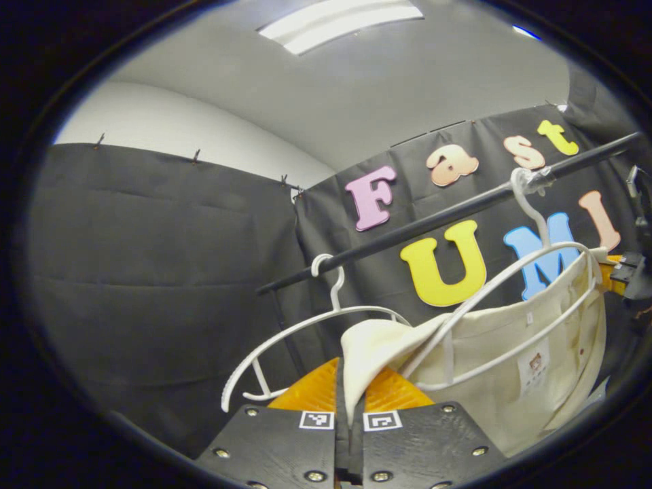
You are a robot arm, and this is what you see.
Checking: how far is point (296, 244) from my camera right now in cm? 120.8 centimeters
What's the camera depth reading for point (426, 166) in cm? 91.2 centimeters
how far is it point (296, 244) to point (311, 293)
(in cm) 33.4 centimeters
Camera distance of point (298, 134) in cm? 232.7 centimeters
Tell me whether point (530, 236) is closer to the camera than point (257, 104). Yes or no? yes
